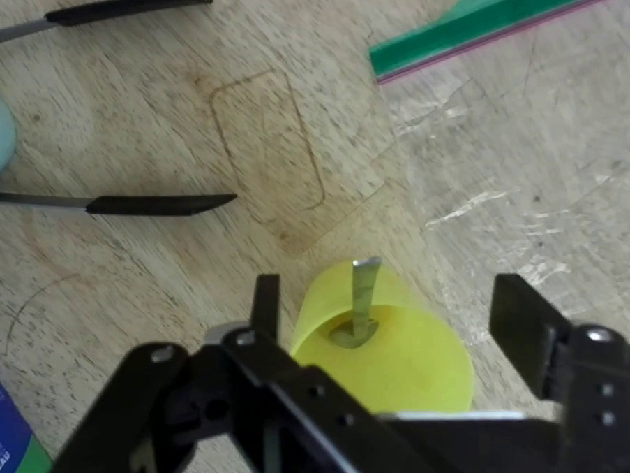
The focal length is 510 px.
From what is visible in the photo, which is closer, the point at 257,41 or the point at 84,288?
the point at 257,41

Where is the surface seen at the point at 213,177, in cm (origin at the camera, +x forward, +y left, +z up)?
(25.9, 5.2, 3.0)

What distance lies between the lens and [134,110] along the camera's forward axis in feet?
0.816

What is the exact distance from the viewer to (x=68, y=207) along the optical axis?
24.5 cm

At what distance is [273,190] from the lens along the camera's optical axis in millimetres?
262

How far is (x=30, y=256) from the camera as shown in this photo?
10.52 inches

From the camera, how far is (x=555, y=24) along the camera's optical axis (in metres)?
0.246

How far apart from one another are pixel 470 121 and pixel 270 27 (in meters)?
0.107

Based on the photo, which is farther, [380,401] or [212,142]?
[212,142]

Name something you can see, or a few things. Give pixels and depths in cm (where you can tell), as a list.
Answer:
- yellow cup (421, 364): 23.2 cm
- metal spoon (363, 293): 17.3 cm
- clear zip bag (567, 175)

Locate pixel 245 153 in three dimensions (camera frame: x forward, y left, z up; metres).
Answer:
(0.257, 0.035, 0.042)

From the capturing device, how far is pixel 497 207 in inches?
10.60

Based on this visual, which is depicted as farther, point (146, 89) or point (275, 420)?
point (146, 89)

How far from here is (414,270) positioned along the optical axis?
277 millimetres

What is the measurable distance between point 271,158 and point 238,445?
0.538ft

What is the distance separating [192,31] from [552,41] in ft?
0.557

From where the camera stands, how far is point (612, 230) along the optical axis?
0.901 ft

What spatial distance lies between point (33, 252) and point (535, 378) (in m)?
0.246
